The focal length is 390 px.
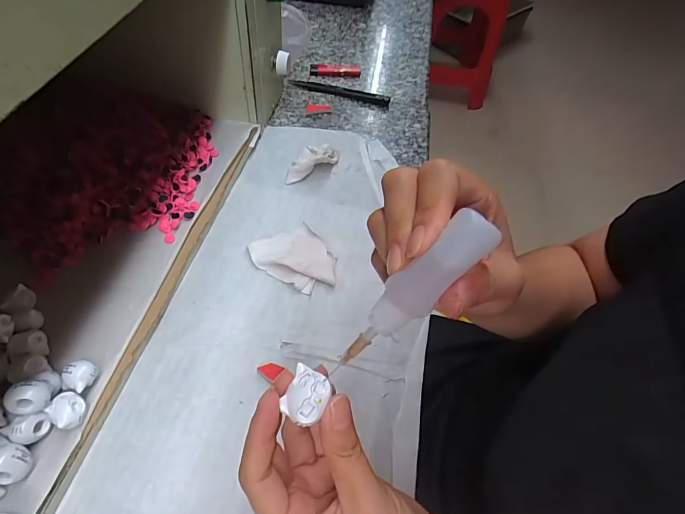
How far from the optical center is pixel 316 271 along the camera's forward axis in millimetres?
365

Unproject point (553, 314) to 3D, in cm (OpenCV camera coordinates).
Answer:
(15.6, 4.4, 31.1)

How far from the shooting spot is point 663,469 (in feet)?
0.669

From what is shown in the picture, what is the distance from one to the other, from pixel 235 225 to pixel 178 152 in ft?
0.368

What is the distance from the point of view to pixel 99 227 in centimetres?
35.2

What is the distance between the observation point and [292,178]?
444mm

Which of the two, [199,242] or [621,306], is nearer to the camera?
[621,306]

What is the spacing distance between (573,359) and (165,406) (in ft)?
0.943

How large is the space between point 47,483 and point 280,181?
13.35 inches

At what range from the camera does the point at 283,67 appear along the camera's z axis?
48.8cm

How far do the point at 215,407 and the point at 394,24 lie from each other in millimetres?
811

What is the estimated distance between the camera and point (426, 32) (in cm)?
79.8

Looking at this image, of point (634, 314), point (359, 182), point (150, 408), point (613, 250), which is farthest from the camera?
point (359, 182)

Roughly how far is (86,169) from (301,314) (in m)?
0.267

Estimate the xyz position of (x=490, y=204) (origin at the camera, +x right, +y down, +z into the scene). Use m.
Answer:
(0.068, -0.025, 0.191)

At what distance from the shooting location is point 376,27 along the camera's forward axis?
30.59 inches

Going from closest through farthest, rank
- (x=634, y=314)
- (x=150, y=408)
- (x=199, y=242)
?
(x=634, y=314)
(x=150, y=408)
(x=199, y=242)

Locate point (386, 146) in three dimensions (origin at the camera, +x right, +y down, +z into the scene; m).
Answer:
(0.055, -0.144, 0.516)

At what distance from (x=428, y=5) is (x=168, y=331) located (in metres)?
0.940

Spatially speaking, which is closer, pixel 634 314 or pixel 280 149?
pixel 634 314

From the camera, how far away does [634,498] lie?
0.204 m

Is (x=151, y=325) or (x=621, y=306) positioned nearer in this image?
(x=621, y=306)

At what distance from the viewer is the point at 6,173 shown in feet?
1.174
